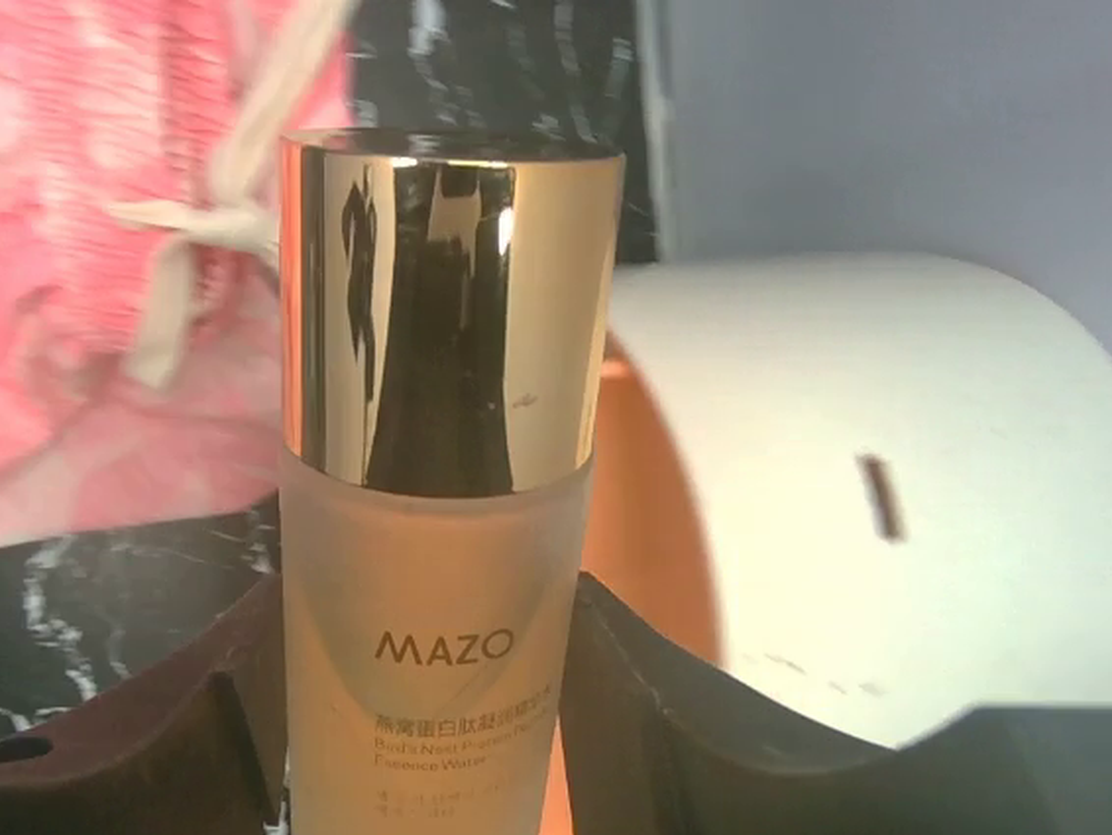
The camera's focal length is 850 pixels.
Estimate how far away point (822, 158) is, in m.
0.365
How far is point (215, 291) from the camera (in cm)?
24.0
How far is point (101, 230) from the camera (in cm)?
23.3
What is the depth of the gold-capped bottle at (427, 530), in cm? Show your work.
Actual size ~ 4.1 cm
Edges: (281, 530), (584, 530)
Size in pixels = 584 - 281 = 303 px
Depth = focal length * actual size / size in pixels = 850 * 4.1 / 303 = 11.5 cm
